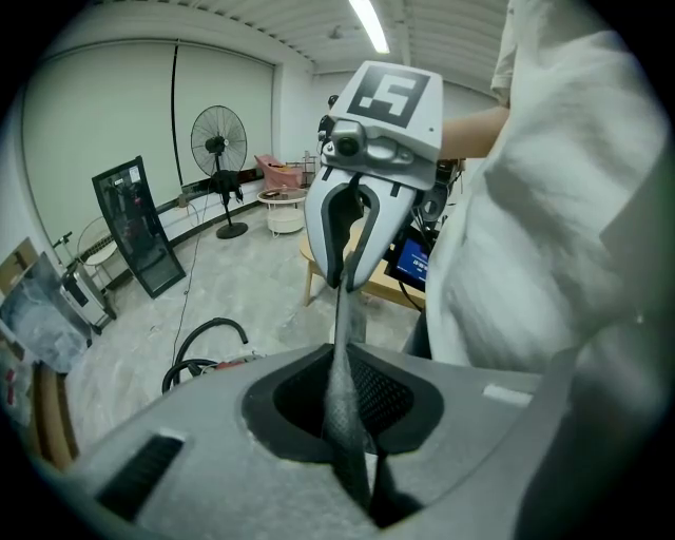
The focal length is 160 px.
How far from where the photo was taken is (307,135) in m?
2.832

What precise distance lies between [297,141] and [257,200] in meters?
1.530

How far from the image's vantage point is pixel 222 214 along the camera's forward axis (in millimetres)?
2024

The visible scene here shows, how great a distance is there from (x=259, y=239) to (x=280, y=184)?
1.118 meters

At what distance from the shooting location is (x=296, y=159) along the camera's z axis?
115.65 inches

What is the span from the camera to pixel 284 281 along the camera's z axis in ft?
4.173

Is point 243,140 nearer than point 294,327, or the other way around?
point 294,327

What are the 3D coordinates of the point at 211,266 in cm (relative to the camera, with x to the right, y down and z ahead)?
(-121.8, 0.6, 130.5)

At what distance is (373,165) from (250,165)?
3.227 metres

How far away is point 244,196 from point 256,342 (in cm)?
239.0

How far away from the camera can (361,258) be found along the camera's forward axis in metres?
0.133

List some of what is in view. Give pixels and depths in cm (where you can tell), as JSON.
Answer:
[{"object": "standing fan", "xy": [217, 142], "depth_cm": 115.6}, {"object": "thin grey dust bag", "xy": [340, 348]}]

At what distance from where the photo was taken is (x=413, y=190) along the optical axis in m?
0.121

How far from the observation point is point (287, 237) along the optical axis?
180.9 centimetres

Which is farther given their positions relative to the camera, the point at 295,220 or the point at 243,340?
the point at 295,220

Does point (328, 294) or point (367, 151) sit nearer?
point (367, 151)

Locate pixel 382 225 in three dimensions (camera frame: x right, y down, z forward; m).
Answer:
(0.037, -0.034, 0.128)

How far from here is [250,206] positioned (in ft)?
8.146
